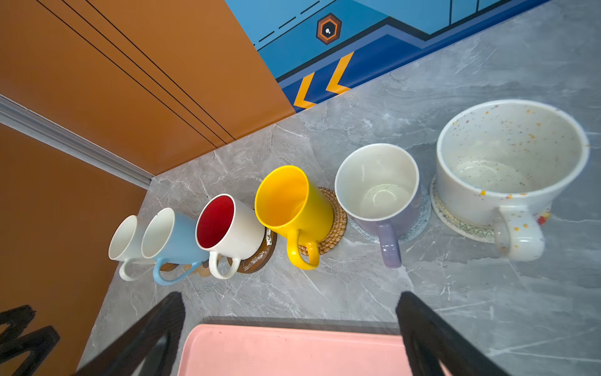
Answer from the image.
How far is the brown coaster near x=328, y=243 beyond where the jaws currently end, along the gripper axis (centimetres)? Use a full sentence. Only counting the approach direction, the brown coaster near x=328, y=243 is forward of the fingertip plane by 17.9 cm.
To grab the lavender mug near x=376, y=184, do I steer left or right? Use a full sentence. Relative to the gripper, the lavender mug near x=376, y=184 is on the right.
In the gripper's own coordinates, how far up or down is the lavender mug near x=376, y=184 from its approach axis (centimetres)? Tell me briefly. You'd move 5.1 cm down.
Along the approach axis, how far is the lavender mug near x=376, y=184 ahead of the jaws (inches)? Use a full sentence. For the fingertips to be even with the lavender mug near x=376, y=184, the arm must advance 8.1 in.
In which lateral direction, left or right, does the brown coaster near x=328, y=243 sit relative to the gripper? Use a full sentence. To center on the brown coaster near x=328, y=243, the arm must translate right.
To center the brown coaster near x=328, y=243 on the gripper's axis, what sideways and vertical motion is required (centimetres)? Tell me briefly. It's 5.5 cm to the right and 13.0 cm down.
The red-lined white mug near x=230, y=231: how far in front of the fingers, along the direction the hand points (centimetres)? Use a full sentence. The gripper's remaining advance to be level with the red-lined white mug near x=230, y=231 is 18.2 cm.
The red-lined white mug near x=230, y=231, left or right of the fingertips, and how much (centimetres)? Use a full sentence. The off-center distance of the red-lined white mug near x=230, y=231 from the gripper centerline is 8.8 cm to the left.
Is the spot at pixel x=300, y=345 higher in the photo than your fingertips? No.
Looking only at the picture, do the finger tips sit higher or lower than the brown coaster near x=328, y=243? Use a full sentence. In the picture, the finger tips appear lower than the brown coaster near x=328, y=243.
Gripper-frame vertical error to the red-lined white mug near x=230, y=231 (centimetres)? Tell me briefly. Move 11.0 cm down.
